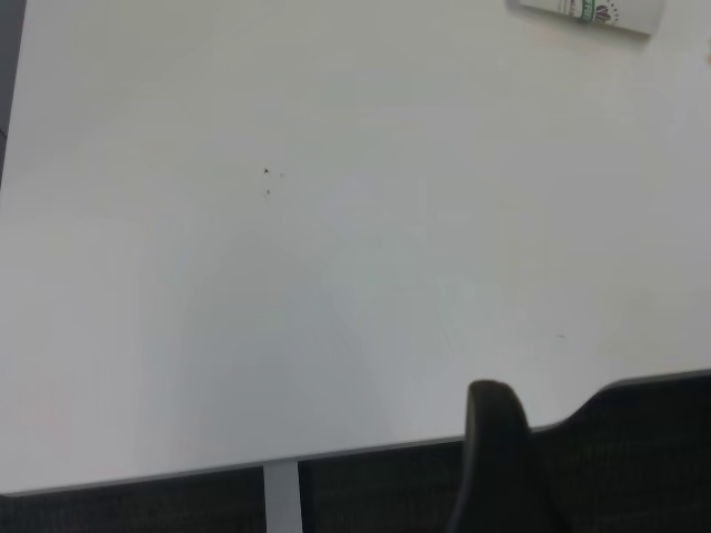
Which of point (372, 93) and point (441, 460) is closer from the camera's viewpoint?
point (372, 93)

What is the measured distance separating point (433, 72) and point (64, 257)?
0.354 metres

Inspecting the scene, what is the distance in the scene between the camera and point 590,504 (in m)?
1.351

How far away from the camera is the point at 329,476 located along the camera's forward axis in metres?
1.388

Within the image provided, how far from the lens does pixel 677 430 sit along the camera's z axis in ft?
4.612

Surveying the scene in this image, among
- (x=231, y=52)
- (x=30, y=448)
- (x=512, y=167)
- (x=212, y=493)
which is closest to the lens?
(x=30, y=448)

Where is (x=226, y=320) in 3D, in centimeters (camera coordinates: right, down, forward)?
(-10.5, 3.5, 52.3)

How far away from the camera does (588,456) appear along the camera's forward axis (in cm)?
139.0

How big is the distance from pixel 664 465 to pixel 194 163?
1.189m

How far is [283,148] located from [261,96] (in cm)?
6.2

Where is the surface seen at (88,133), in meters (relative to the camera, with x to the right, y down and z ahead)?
(-0.242, -0.125, 0.606)

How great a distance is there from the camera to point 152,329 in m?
0.522

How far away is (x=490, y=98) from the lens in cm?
60.4

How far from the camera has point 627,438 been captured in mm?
1403

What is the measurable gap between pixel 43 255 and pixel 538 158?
413mm

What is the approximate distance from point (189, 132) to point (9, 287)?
19.4 cm

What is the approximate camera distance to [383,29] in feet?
2.112

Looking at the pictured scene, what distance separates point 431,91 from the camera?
61.0cm

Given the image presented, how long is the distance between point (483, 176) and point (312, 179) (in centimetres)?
14.4

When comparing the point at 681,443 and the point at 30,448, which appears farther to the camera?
the point at 681,443

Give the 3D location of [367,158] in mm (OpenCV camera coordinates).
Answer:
(4, -100, 583)

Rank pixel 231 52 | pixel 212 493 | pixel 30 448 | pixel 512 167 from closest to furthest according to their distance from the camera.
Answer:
pixel 30 448 → pixel 512 167 → pixel 231 52 → pixel 212 493

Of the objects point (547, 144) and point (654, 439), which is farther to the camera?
point (654, 439)
